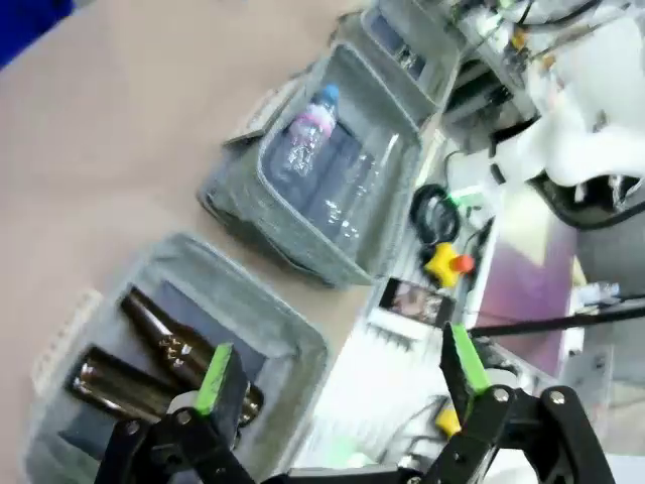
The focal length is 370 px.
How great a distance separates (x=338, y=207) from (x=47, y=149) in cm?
39.2

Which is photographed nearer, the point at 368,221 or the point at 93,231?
the point at 93,231

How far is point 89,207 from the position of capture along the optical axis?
335 millimetres

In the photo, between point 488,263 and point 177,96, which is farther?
point 488,263

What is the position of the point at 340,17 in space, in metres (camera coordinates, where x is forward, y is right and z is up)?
(0.628, 0.034, 0.457)

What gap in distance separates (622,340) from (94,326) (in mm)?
1293

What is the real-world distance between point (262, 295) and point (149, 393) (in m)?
0.15

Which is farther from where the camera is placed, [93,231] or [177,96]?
[177,96]

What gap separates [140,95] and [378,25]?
0.54 meters

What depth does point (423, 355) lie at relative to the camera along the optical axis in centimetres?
77.5

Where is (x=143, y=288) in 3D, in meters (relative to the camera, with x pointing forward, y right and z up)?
(0.348, -0.187, -0.043)

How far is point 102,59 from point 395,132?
1.472ft

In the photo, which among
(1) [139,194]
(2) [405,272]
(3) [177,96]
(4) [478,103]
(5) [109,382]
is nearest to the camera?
(5) [109,382]

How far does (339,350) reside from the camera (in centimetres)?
48.9

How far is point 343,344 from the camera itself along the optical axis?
0.49 meters

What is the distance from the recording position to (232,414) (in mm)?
115

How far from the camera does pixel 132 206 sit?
0.36 meters

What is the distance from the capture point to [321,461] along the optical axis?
57.6 centimetres

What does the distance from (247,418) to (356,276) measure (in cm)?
19.9

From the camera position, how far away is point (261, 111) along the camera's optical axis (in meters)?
0.44

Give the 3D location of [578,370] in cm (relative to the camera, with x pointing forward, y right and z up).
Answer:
(90.7, 80.9, -38.8)

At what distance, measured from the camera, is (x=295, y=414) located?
0.35m

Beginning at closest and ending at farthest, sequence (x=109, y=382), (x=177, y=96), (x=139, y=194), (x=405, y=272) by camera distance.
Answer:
(x=109, y=382) → (x=139, y=194) → (x=177, y=96) → (x=405, y=272)
